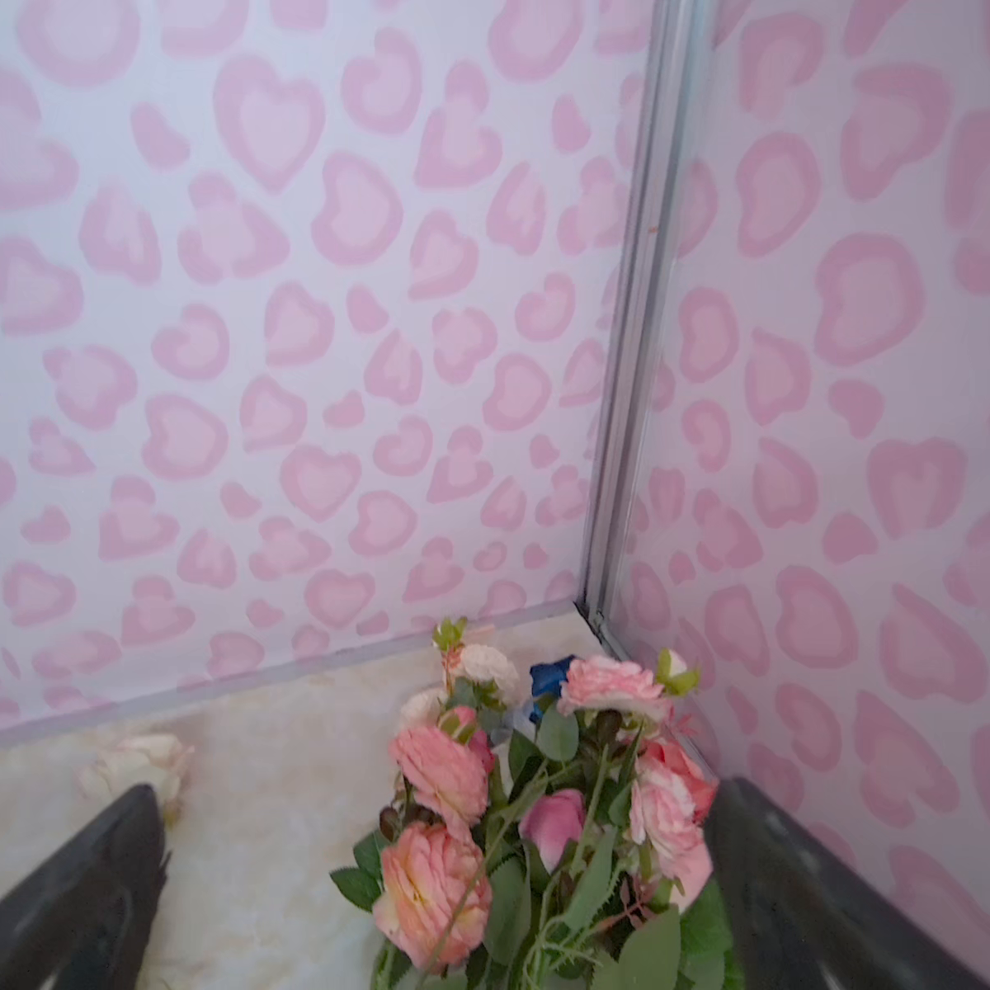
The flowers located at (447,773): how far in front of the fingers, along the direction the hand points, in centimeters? 18.8 centimeters
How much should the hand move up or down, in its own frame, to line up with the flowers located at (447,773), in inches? down: 9.0 inches
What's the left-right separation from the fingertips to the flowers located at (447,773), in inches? right: 0.4 inches
